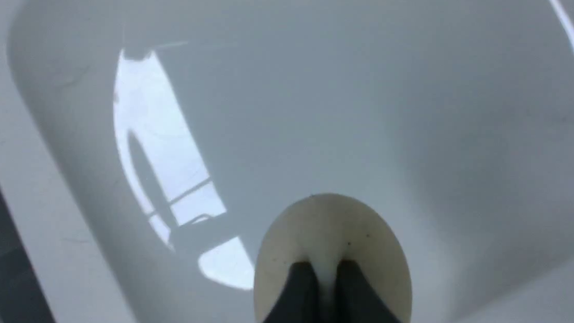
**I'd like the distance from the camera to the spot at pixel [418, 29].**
19.7 centimetres or so.

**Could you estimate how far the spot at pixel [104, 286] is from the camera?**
Estimated at 25.1 centimetres.

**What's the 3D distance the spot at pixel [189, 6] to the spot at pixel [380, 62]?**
Close to 10.1 centimetres.

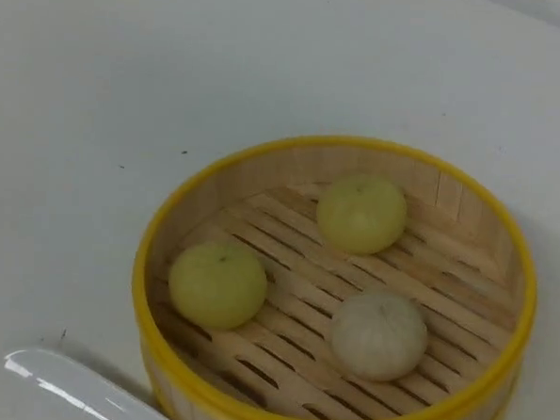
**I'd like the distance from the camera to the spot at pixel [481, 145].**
64.7 centimetres or so.

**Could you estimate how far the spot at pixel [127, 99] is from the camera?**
Estimated at 70.4 centimetres.

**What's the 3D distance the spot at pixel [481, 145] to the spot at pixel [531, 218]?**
Close to 8.3 centimetres.

